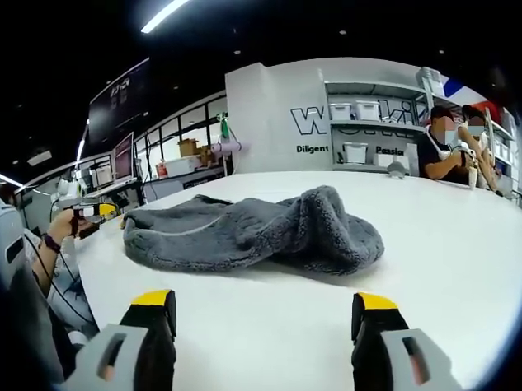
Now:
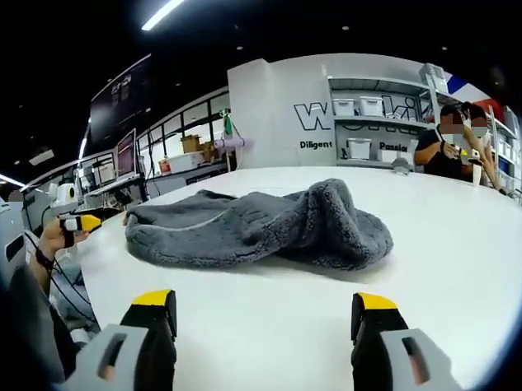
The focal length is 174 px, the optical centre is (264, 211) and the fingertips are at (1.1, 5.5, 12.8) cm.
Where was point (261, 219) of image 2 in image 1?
[254, 225]
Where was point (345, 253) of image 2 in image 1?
[335, 258]
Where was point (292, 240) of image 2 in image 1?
[284, 245]
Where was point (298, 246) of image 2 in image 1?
[290, 251]
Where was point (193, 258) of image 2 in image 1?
[189, 263]
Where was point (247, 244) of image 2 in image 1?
[242, 249]
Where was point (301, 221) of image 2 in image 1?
[293, 227]
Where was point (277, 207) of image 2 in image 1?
[271, 213]
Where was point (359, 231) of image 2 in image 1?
[350, 237]
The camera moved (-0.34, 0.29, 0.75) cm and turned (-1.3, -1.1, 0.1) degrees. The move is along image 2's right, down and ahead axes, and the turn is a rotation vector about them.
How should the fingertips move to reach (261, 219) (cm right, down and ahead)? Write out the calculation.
In image 1: (254, 225)
Lens distortion: small
Without the rotation = (254, 225) rotated by (1.3, 1.1, -0.1) degrees = (257, 221)
Disparity in x = 257 - 261 = -4 px, too small to triangulate
Depth ≈ 22.5 cm
Right of the camera = (x - centre x) · depth / focal length = (261 - 264) · 22.5 / 174 = -0.4 cm
Down from the camera = (y - centre y) · depth / focal length = (219 - 211) · 22.5 / 174 = 1.0 cm
Offset = (right, down, depth) - fingertips = (-0.4, 1.0, 22.5) - (1.1, 5.5, 12.8) = (-1.5, -4.5, 9.7) cm
Between the fingers? no
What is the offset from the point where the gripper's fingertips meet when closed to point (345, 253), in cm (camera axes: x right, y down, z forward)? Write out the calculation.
In image 1: (335, 258)
Lens distortion: small
Without the rotation = (335, 258) rotated by (1.3, 1.1, -0.1) degrees = (339, 254)
Disparity in x = 339 - 345 = -6 px, too small to triangulate
Depth ≈ 16.2 cm
Right of the camera ≈ 8.3 cm
Down from the camera ≈ 4.3 cm
Offset = (right, down, depth) - fingertips = (8.3, 4.3, 16.2) - (1.1, 5.5, 12.8) = (7.2, -1.2, 3.4) cm
Between the fingers? no
